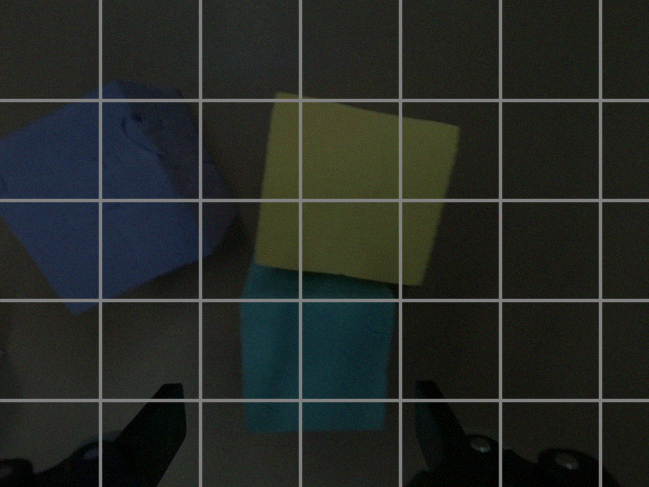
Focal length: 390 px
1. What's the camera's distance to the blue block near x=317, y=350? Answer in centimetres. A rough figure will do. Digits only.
14
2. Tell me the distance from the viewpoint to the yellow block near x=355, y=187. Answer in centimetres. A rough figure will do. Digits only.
13
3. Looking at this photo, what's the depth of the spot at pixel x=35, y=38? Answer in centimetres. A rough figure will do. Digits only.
16
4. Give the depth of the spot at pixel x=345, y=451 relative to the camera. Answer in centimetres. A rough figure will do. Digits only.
24
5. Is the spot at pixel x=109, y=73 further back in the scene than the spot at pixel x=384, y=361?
Yes.
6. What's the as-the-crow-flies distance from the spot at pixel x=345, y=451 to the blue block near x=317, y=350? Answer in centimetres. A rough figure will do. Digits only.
13
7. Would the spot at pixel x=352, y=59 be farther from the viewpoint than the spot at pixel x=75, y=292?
Yes.
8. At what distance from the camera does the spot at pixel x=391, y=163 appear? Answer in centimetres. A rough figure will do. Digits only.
13
